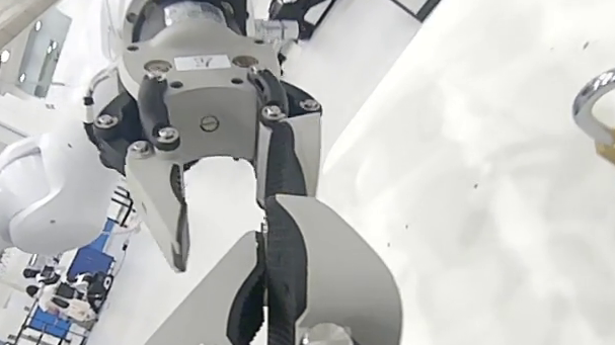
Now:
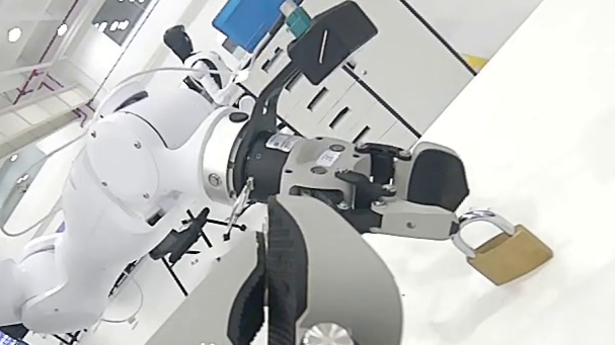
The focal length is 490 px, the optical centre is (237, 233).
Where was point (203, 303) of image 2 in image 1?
moved
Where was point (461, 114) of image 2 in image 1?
out of view
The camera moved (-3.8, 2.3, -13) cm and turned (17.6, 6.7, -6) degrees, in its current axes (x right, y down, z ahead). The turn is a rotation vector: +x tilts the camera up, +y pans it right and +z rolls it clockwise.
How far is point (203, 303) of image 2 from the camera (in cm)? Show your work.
Match in image 1: it moved, so can't triangulate
Depth by eye ≈ 10.5 cm
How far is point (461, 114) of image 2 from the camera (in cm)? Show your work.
Match in image 1: out of view, so can't triangulate
Depth by eye ≈ 54.4 cm
